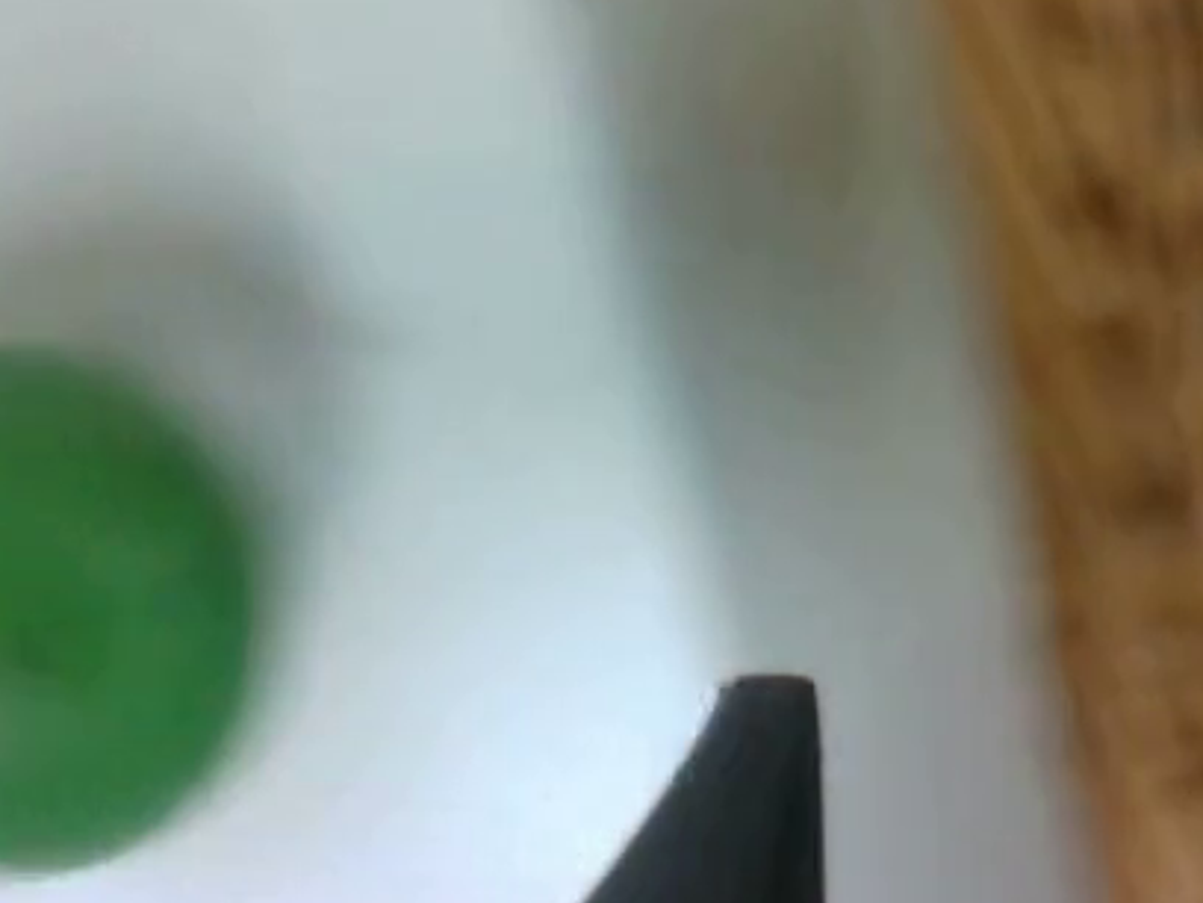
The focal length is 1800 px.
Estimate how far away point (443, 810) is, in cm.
18.7
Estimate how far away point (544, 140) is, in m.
0.185
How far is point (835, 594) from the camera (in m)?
0.202
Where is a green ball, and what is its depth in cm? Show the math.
Position in the image: (84, 550)
Edge pixels: (86, 364), (86, 863)
Size in the image = 863 - 364 = 499 px
Actual size: about 4.0 cm
Depth = focal length * actual size / size in the image = 1800 * 4.0 / 499 = 14.4 cm
